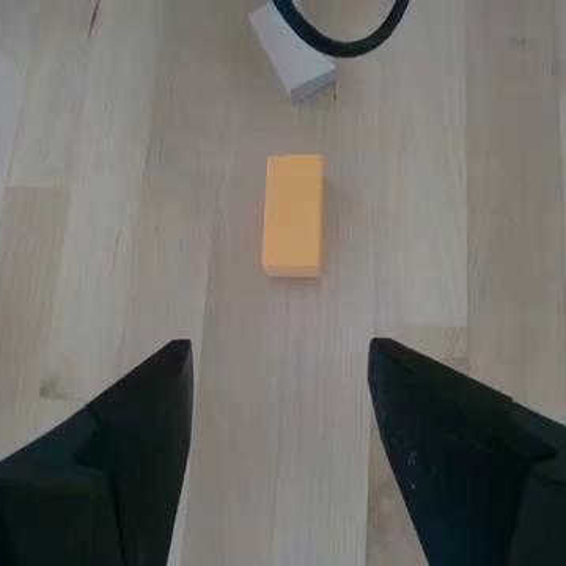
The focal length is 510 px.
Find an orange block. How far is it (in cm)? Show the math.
Position in the image: (294, 180)
Endpoints: (265, 214), (321, 216)
Size in pixels = sqrt((321 - 265)**2 + (216 - 214)**2) = 56 px
Physical size ~ 2.9 cm
Depth = focal length * physical size / size in pixels = 510 * 2.9 / 56 = 26.4 cm
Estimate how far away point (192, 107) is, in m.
0.32
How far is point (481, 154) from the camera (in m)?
0.28
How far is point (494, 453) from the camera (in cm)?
6.4
